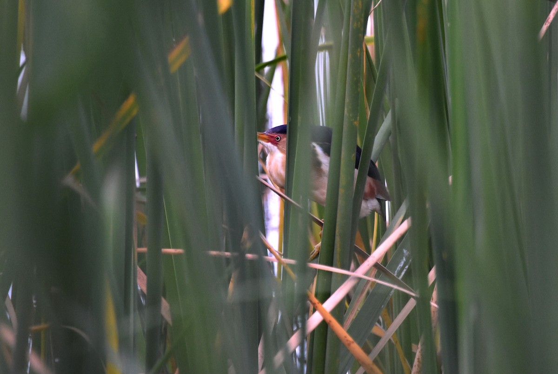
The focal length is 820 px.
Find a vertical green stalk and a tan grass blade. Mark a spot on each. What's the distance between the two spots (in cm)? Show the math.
Vertical green stalk: pixel (154, 256), depth ≈ 126.9 cm
Tan grass blade: pixel (341, 293), depth ≈ 150.5 cm
Gap in the image plane ≈ 32.0 cm
Depth gap = 150.5 - 126.9 = 23.6 cm
Distance = √(gap in the image plane² + depth gap²) = √(32.0² + 23.6²) = 39.8 cm
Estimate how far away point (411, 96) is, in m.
1.174
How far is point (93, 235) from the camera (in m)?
1.124
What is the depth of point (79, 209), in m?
1.145
